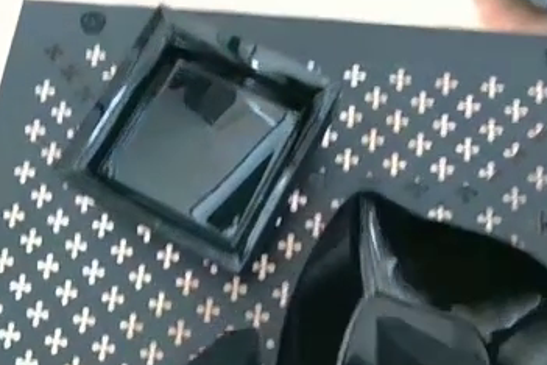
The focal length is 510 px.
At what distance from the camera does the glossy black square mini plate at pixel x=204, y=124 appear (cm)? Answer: approx. 15.4 cm
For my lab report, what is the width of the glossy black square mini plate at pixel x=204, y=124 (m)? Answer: approx. 0.063 m
